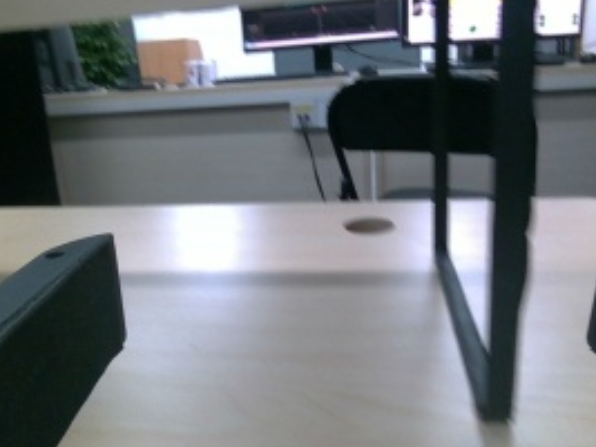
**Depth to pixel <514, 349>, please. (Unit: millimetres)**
around 192 mm

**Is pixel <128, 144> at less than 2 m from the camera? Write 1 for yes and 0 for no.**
1

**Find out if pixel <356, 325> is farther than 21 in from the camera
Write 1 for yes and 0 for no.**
0

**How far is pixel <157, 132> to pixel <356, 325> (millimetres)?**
around 1526 mm

